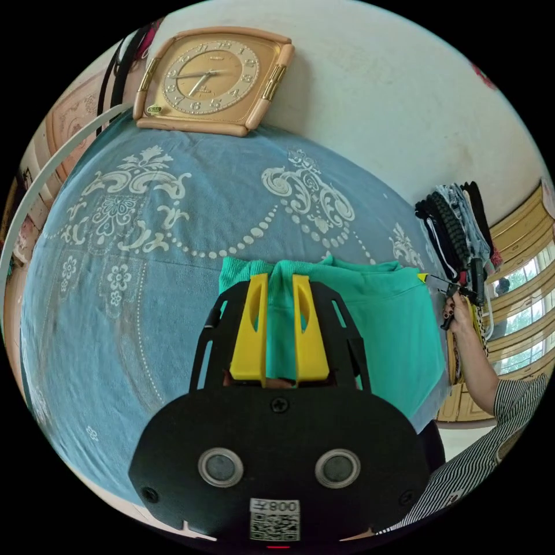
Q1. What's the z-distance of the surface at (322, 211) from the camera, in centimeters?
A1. 39cm

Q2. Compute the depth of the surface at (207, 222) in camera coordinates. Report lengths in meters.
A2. 0.26m

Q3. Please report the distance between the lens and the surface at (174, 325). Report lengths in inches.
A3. 7in

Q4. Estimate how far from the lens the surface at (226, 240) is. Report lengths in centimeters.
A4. 26cm

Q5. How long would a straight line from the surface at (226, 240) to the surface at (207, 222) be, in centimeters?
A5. 5cm

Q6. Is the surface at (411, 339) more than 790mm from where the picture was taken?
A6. No

